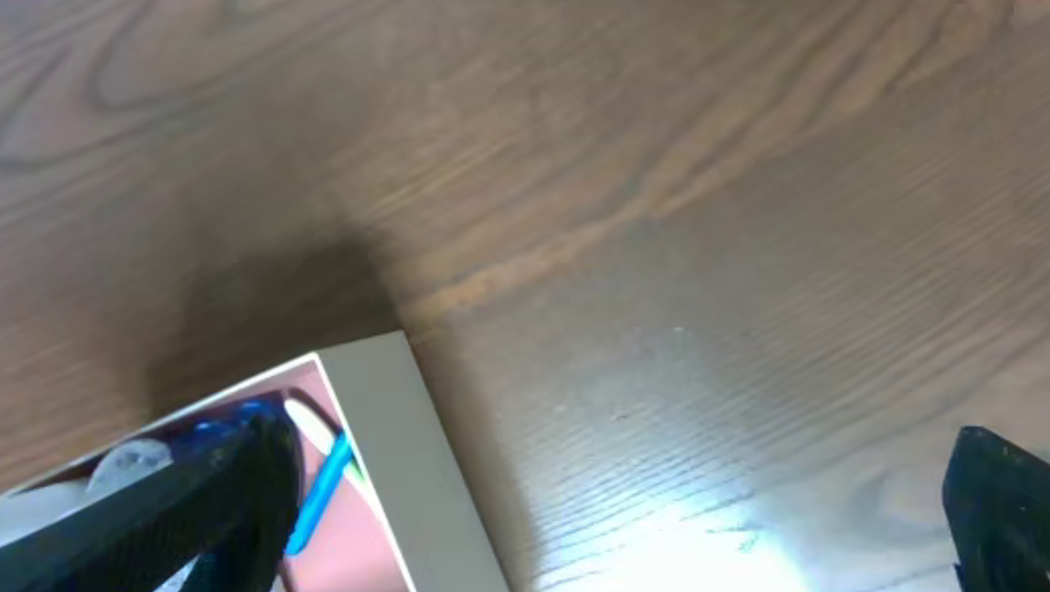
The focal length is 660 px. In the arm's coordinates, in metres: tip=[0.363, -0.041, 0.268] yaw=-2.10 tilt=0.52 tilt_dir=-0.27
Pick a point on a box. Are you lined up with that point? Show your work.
Box: at (431, 564)
Going straight down, the gripper lands at: (692, 333)
Gap right in the image ≈ -0.126 m
Gap up in the image ≈ -0.113 m
Image right, in the arm's axes = (cos(yaw), sin(yaw)) = (cos(-2.10), sin(-2.10)) = (-0.505, -0.863)
Image up, in the arm's axes = (-sin(yaw), cos(yaw)) = (0.863, -0.505)
Move = gap right * image right + gap up * image up = -0.126 * (-0.505, -0.863) + (-0.113) * (0.863, -0.505) = (-0.034, 0.166) m
New position = tip + move = (0.363, -0.041) + (-0.034, 0.166) = (0.329, 0.125) m
Length of the move = sqrt((-0.034)^2 + 0.166^2) = 0.169 m
Lined up (within 0.02 m)? 0.169 >= 0.02, so no
